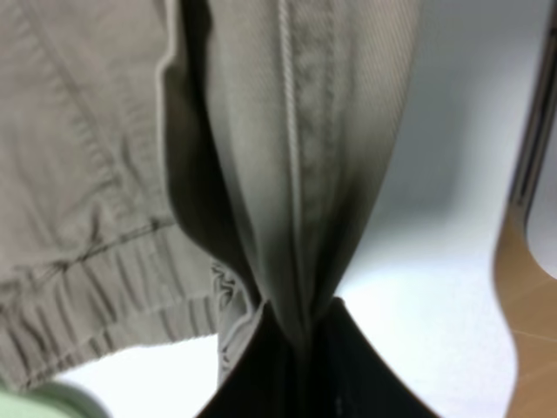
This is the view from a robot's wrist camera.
Question: In terms of depth, which comes first from the camera: point x=447, y=74 or point x=157, y=403?
Answer: point x=447, y=74

Question: Measure the straight-line distance from point x=157, y=403 to point x=139, y=40.
Answer: 200 millimetres

Question: How far does point x=483, y=387 lie from the point of view of this shot?
Answer: 261 millimetres

Question: How far off is point x=139, y=40 from whoever took this picture?
Answer: 242 millimetres

Question: the camera and point x=127, y=98 less than 100 millimetres apart? Write 1 for yes and 0 for no.
Answer: 0

Question: Point x=483, y=387 from point x=127, y=98, distance?
Answer: 222 millimetres

Question: Depth reading at point x=497, y=363?
Answer: 257 millimetres

